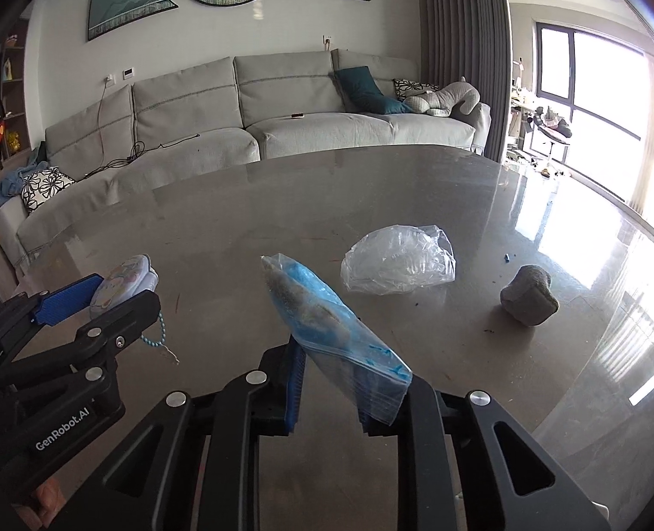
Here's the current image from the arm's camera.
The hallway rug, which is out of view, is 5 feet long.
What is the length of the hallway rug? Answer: 5 feet
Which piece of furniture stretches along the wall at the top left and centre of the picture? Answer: It is a long grey sofa.
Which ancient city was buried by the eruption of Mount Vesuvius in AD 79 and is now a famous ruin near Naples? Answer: The city was Pompeii.
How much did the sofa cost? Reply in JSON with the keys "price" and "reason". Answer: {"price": null, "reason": "The photo doesn't show what the sofa cost."}
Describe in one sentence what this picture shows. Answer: A robot gripper holds a blue and clear plastic packet over a shiny grey table, with a crumpled plastic bag and other small items nearby and a long grey sofa behind.
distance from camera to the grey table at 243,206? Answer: 40.1 cm
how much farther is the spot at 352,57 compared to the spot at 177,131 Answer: 25.5 cm
